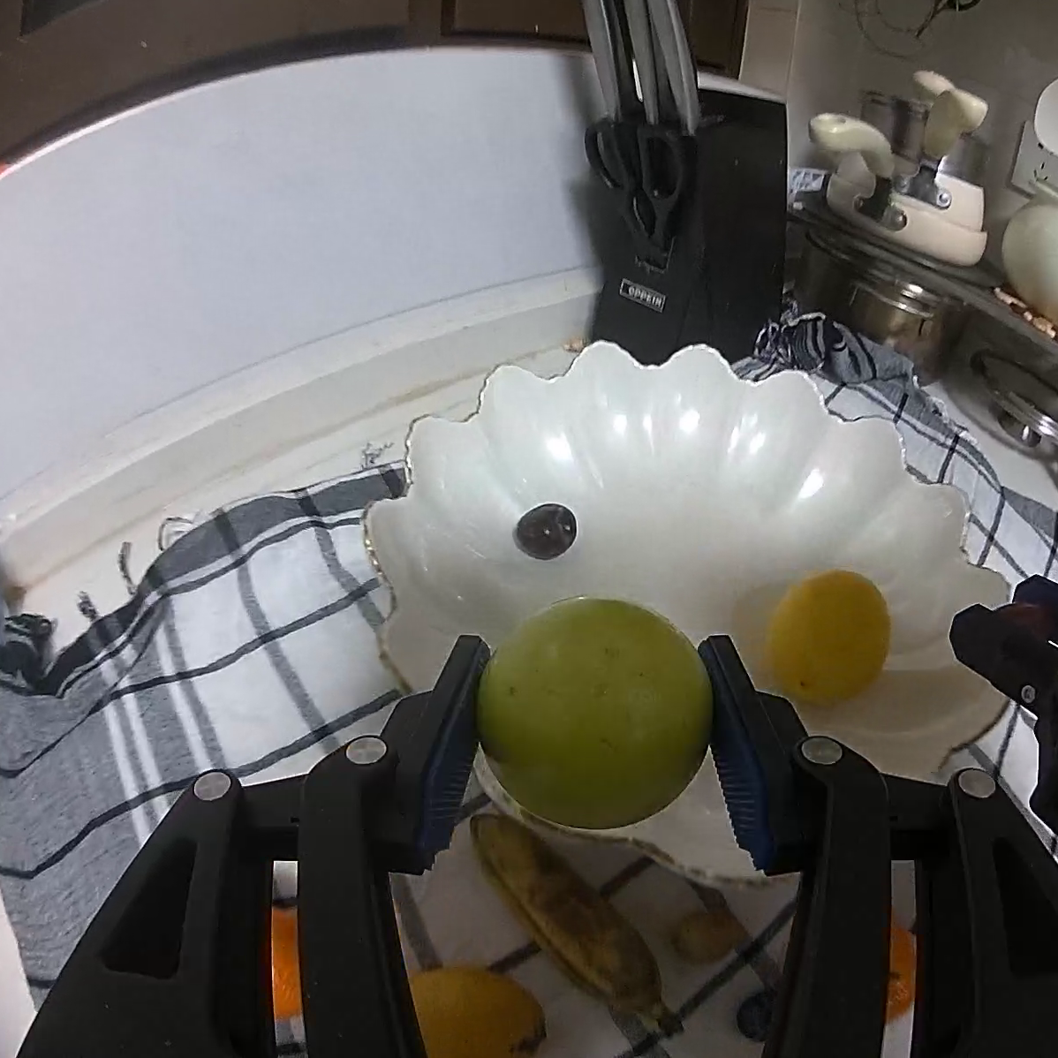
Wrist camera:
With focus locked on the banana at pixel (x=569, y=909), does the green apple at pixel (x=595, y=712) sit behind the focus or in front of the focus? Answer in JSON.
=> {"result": "in front of the focus"}
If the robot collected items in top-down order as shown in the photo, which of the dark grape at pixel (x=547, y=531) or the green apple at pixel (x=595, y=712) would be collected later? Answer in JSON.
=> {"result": "the green apple"}
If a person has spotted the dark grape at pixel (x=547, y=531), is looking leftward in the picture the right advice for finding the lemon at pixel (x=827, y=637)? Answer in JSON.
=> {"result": "no"}
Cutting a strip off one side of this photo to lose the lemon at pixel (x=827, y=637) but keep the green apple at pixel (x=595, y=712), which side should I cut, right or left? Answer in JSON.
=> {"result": "right"}
